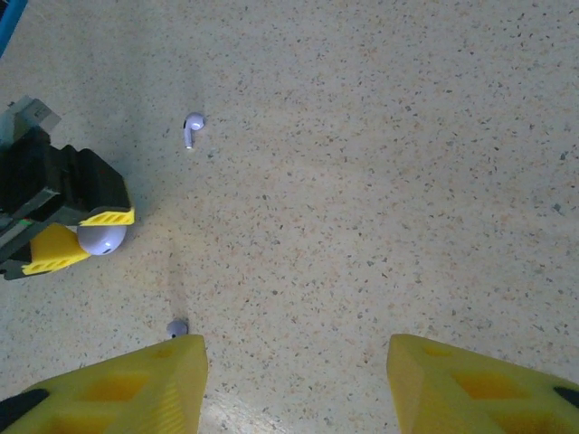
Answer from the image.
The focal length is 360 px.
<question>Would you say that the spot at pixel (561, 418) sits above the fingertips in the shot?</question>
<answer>no</answer>
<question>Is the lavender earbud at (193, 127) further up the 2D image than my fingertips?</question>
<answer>yes</answer>
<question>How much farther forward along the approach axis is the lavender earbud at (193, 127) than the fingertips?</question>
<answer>roughly 0.257 metres</answer>
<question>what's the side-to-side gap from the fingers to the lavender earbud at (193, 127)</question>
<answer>left 0.091 metres</answer>
